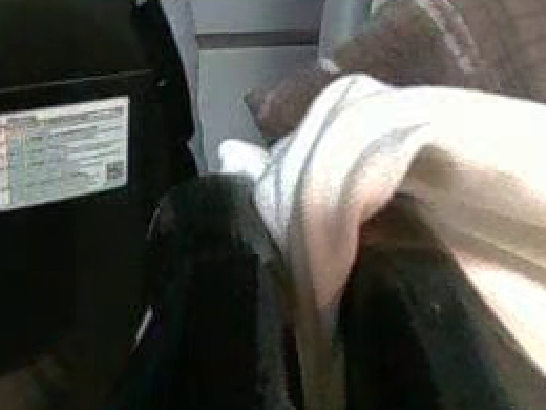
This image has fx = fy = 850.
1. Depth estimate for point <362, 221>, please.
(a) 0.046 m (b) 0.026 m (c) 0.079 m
(c) 0.079 m
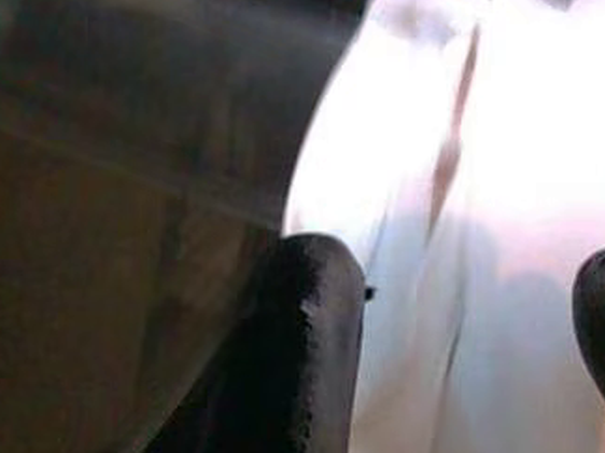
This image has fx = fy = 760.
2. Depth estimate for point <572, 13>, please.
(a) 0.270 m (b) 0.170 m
(b) 0.170 m
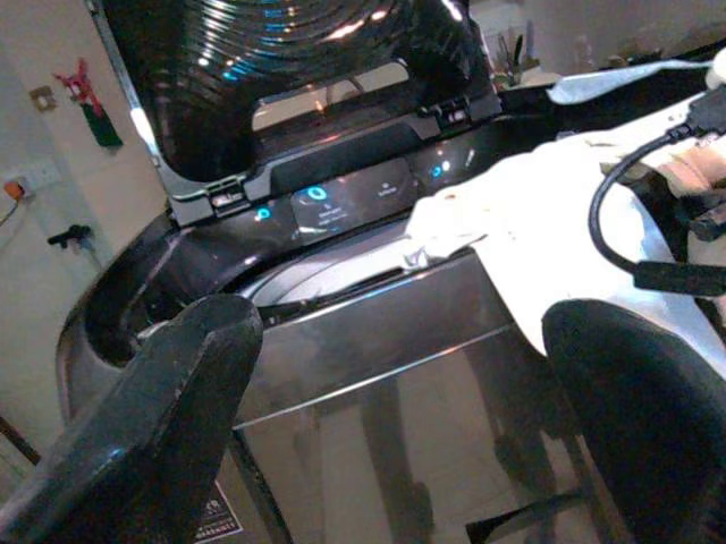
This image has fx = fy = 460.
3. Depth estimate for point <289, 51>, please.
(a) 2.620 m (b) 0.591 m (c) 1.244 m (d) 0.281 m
(b) 0.591 m
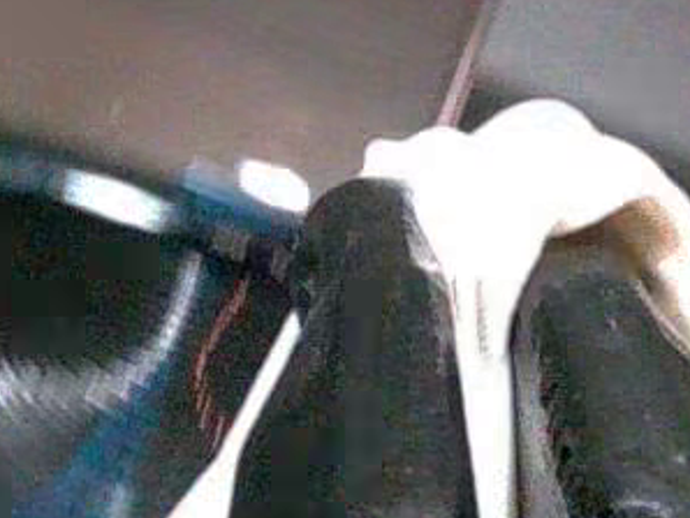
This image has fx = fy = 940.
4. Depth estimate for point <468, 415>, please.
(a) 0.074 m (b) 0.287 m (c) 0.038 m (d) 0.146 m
(a) 0.074 m
